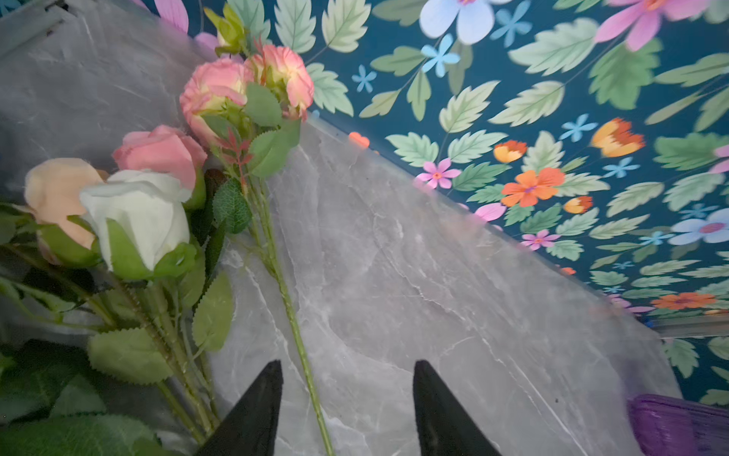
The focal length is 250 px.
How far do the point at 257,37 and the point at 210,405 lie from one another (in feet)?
1.117

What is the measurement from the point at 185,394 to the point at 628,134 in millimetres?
495

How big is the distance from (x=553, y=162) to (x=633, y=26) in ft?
0.470

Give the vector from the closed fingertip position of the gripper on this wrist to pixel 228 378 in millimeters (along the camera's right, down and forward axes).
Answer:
(-92, 52, 92)

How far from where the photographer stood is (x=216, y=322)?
0.618 ft

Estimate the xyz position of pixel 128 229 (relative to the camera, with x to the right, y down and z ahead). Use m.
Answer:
(-0.122, 0.000, 0.139)

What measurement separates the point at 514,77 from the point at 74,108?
40.9 cm

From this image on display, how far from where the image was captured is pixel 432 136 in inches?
13.43

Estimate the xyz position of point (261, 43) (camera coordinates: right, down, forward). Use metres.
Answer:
(-0.104, -0.202, 0.293)

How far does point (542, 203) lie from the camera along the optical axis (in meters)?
0.394

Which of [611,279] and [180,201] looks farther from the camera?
[611,279]

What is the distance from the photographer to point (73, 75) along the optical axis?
0.712ft

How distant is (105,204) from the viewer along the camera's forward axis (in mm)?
132

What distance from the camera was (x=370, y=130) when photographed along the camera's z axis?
0.352m

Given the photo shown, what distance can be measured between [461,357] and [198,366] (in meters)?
0.270

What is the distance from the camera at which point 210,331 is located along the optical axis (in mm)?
183

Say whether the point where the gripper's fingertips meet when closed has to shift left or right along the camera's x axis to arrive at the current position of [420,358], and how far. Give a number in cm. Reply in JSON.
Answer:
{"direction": "right", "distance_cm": 7.3}

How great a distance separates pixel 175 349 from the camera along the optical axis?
0.165 meters

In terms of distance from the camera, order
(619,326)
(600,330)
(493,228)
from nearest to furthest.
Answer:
(493,228) < (600,330) < (619,326)

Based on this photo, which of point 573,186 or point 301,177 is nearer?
point 301,177

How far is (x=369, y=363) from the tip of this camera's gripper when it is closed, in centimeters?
16.3

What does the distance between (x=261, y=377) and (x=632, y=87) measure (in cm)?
40.2

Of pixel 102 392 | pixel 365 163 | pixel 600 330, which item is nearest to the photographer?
pixel 102 392

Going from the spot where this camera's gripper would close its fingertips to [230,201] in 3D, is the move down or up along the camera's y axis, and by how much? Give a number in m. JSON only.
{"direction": "up", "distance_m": 0.071}

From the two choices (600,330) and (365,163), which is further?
(600,330)

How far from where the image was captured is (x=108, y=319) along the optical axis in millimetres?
161

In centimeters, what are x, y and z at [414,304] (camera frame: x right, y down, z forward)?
(7.2, 8.1, 29.4)
